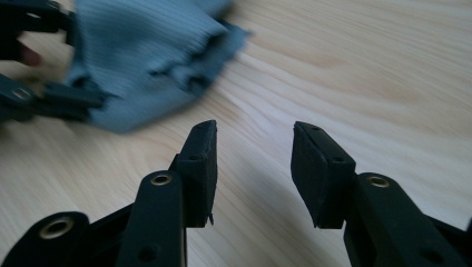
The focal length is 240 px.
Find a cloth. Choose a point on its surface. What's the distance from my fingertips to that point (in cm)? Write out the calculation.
Where the fingertips would meet: at (254, 147), depth ≈ 11.2 cm
Cloth: at (156, 46), depth ≈ 14.8 cm
Ahead = object depth - fingertip depth = 14.8 - 11.2 = 3.6 cm
Right of the fingertips ≈ -5.7 cm
Down from the fingertips ≈ -6.0 cm
Straight-line distance = √(ahead² + right² + down²) = √(3.6² + (-5.7)² + (-6.0)²) = 9.0 cm
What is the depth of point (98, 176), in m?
0.143
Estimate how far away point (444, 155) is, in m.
0.124
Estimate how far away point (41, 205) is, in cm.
13.9
